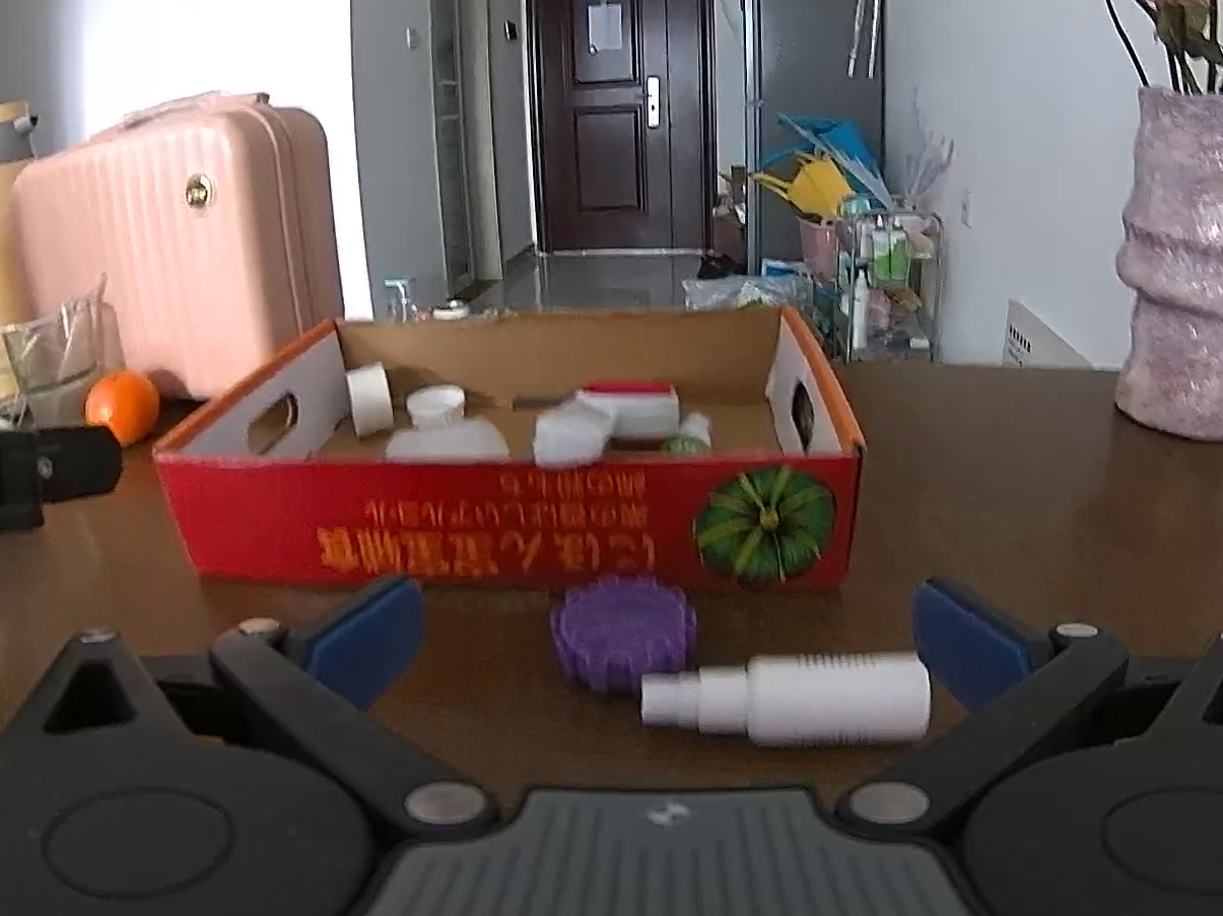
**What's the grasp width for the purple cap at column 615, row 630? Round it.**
Around 5 cm across.

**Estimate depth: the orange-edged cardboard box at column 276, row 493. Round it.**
Somewhere near 30 cm.

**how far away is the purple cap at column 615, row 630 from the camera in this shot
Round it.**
27 cm or so.

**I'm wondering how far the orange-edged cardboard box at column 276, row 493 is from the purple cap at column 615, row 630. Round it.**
approx 16 cm

